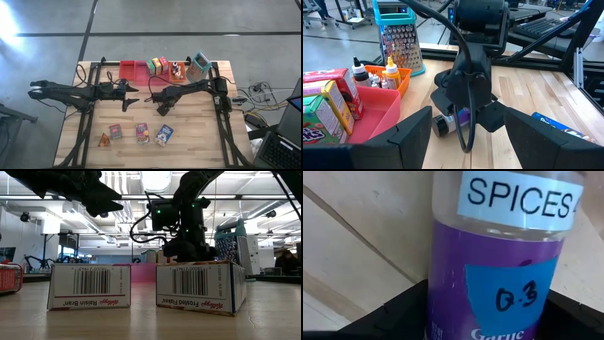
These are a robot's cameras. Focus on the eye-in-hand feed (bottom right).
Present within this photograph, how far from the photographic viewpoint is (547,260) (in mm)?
61

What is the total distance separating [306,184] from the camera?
0.274 feet

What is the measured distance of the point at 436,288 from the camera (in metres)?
0.071

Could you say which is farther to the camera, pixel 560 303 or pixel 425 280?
pixel 425 280

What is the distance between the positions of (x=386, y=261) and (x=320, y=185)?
0.041 metres

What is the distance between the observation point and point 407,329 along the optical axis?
0.237 feet

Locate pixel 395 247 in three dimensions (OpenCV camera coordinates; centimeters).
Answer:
(-2.7, -0.4, 9.5)

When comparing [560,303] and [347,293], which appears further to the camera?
[347,293]

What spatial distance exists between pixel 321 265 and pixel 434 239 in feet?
0.207

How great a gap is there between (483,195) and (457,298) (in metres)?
0.032

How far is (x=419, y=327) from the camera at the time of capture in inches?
3.27

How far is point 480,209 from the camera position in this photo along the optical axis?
2.10 inches

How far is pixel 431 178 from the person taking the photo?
0.084 meters

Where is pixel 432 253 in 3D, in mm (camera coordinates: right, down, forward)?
(-7, -1, 71)

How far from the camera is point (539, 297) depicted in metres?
0.066

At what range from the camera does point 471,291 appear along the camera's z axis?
2.42 inches

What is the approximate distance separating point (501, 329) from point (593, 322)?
2.8cm

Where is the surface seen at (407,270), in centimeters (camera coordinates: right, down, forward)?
(-2.2, 0.7, 9.9)

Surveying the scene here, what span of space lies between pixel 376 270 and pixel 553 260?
78 millimetres

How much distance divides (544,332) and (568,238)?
0.153ft
